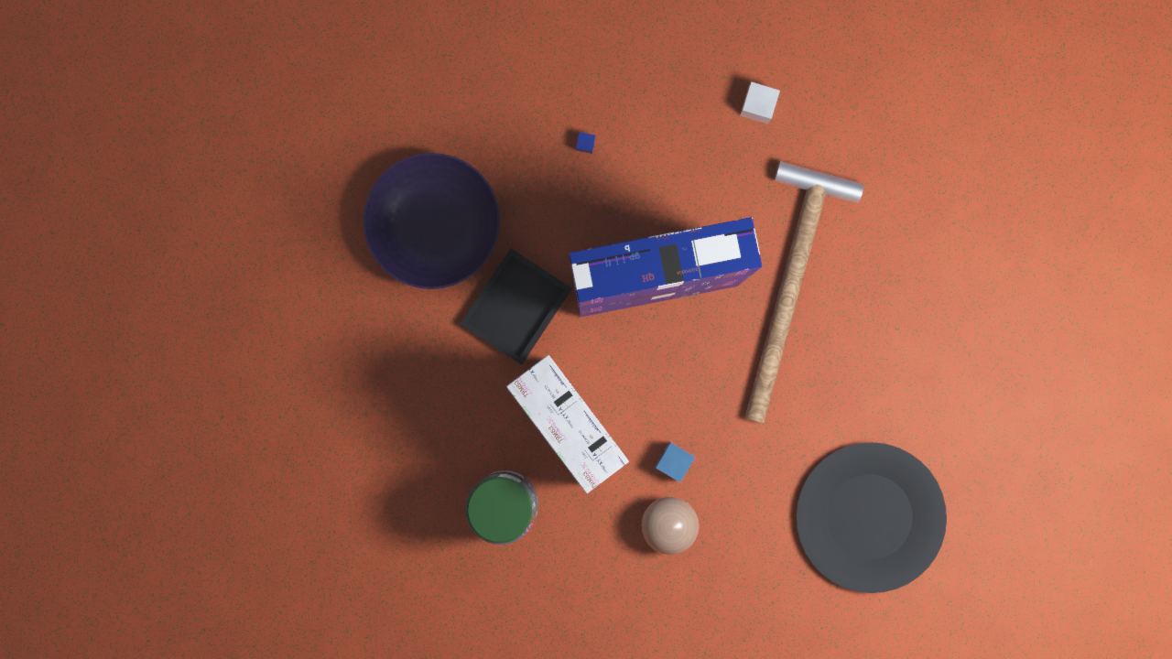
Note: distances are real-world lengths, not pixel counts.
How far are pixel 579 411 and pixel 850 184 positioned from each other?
48.5 centimetres

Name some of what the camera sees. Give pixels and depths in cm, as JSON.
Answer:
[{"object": "hammer", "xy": [795, 271], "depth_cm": 202.5}, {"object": "block", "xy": [675, 461], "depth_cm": 200.2}]

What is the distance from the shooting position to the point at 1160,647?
6.650 ft

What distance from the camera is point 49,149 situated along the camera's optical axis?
2.060 meters

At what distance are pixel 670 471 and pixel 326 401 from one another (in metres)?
0.447

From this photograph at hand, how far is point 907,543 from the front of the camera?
2.028 meters

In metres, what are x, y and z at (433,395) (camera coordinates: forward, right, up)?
(2.044, -0.194, -0.085)

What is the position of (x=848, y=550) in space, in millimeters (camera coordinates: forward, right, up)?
(2030, 332, -280)

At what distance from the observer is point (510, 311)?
204.6 centimetres

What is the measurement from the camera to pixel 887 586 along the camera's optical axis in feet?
6.619

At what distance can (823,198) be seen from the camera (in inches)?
80.10

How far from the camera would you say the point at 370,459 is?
2.040m

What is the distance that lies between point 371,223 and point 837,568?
2.400 ft

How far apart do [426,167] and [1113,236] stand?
0.882m

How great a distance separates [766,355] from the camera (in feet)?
6.634
